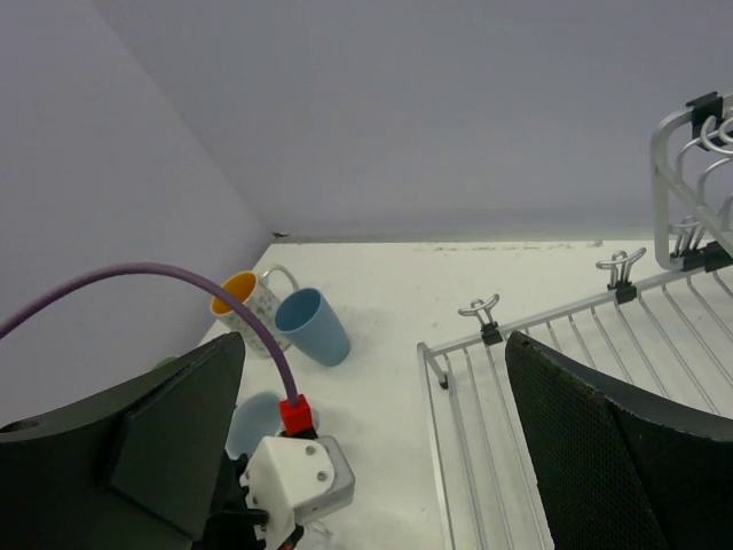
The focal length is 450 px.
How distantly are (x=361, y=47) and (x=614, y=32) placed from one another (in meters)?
0.29

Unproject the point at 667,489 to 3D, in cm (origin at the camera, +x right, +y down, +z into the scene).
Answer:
(4.3, 3.1, 6.6)

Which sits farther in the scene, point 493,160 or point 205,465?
point 493,160

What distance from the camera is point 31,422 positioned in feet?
0.26

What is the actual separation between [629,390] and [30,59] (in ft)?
2.85

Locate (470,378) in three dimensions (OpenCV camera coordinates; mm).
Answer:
(114, 116, 542)

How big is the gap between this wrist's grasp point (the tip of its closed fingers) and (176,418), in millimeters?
66

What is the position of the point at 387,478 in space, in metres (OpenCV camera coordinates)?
(0.014, 0.220, 0.504)

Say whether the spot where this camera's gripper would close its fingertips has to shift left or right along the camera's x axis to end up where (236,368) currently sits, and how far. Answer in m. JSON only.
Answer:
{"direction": "left", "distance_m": 0.043}

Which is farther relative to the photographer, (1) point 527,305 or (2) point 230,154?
(2) point 230,154

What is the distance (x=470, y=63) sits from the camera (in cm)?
52.8

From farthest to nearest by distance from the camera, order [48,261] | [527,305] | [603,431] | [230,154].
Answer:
1. [230,154]
2. [48,261]
3. [527,305]
4. [603,431]

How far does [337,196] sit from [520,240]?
0.34m

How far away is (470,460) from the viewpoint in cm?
47.6

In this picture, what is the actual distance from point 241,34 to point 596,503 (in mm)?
719

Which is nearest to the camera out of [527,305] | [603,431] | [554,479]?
[603,431]

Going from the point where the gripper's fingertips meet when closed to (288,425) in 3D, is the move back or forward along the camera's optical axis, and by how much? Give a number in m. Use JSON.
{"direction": "forward", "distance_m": 0.141}

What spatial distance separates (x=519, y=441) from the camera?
18.35 inches

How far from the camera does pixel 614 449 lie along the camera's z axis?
0.264 ft

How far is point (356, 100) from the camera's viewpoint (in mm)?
639

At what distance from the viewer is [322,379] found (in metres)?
0.65

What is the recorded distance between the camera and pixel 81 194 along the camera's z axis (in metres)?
0.72

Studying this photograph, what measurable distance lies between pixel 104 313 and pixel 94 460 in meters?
0.79

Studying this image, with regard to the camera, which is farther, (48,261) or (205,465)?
(48,261)

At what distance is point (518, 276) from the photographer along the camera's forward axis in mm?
614

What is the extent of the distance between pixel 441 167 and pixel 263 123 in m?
0.32

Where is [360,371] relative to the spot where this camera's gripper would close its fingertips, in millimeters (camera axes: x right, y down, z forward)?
(-20, 107, 477)
